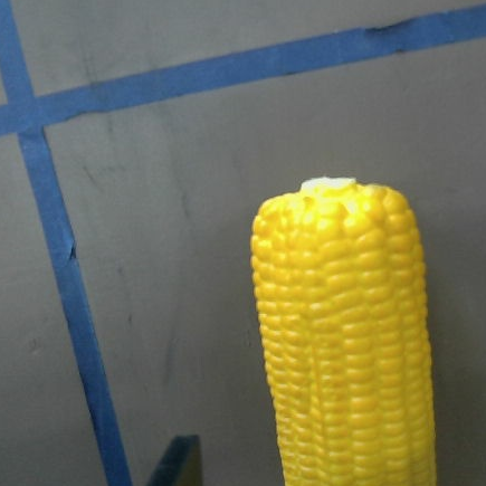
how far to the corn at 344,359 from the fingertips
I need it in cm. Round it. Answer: Around 4 centimetres.
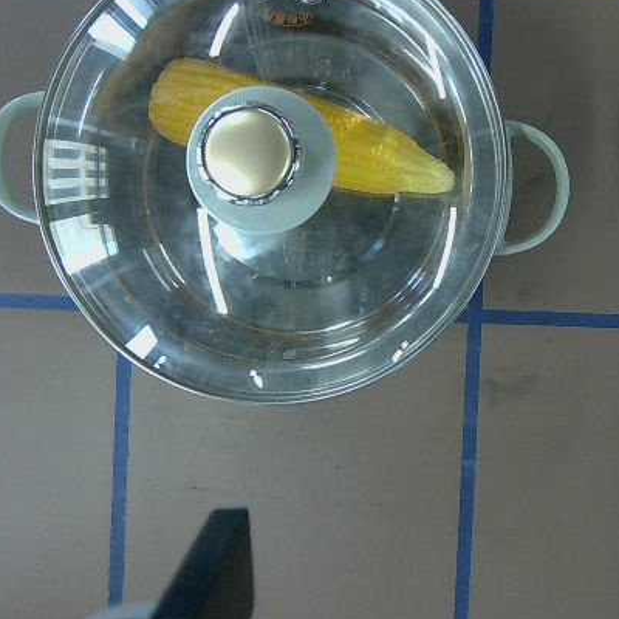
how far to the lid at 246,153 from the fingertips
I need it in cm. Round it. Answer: Around 20 centimetres.
